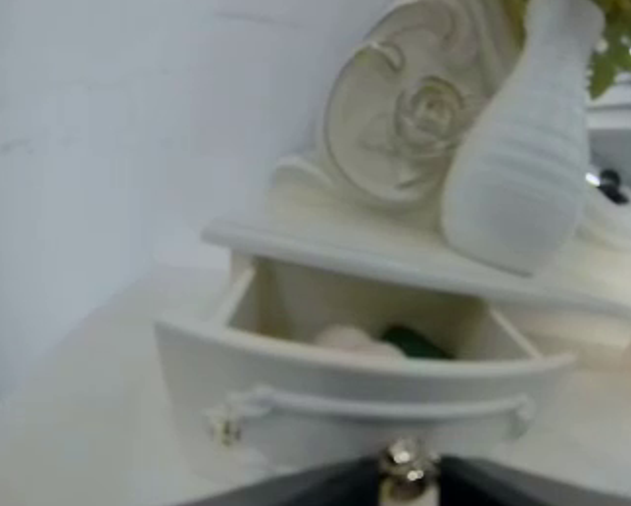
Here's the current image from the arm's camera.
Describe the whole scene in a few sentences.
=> A small curved drawer stands open beneath a shelf, with a couple of objects lying inside it. On the shelf above are a tall ribbed vase and a rounded ornamental piece with a raised flower design. Part of a gripper shows at the bottom edge, and a plain wall is on the left.
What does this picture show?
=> It shows an open drawer in a piece of furniture with decorative items standing on top.
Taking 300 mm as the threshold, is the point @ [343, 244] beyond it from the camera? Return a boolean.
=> false
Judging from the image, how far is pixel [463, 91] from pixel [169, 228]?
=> 304 mm
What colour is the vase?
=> The vase is white.
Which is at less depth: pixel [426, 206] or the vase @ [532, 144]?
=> the vase @ [532, 144]
